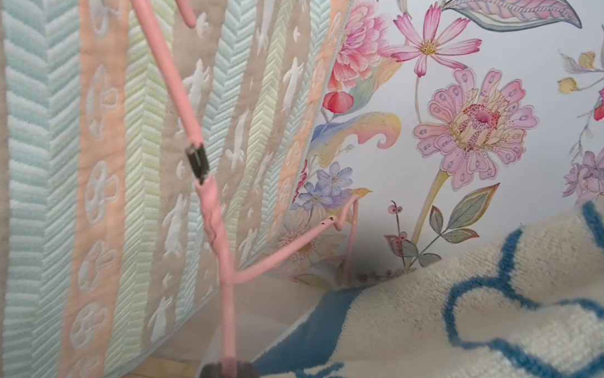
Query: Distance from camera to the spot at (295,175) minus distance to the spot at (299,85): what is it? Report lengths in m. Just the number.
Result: 0.085
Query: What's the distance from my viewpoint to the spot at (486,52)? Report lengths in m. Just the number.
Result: 0.496
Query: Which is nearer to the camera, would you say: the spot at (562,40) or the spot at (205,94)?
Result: spot at (205,94)
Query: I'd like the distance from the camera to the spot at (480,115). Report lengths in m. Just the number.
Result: 0.529
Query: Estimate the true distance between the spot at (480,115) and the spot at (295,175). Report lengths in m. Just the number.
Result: 0.273
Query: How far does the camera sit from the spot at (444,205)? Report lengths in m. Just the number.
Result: 0.578
